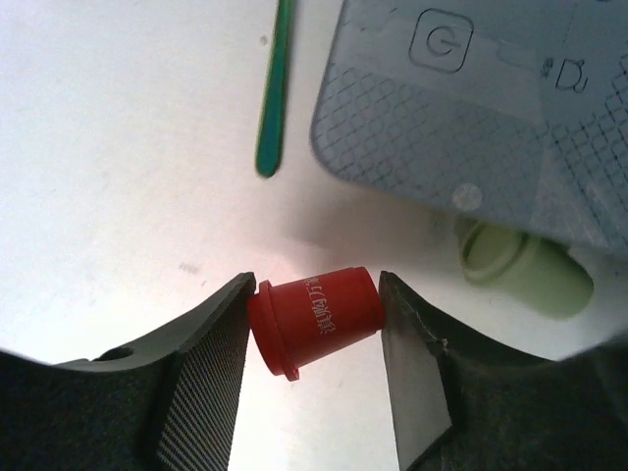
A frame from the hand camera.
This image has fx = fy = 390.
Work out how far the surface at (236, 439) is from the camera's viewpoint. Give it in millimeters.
Approximately 187 millimeters.
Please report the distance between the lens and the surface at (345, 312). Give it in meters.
I'd say 0.130 meters.
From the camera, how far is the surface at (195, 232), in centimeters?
The depth is 17.6 centimeters.
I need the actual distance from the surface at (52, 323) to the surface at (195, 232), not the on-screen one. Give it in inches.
approx 3.5 inches
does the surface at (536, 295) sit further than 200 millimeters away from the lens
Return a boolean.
False
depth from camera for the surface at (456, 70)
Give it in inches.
Estimated at 4.4 inches.
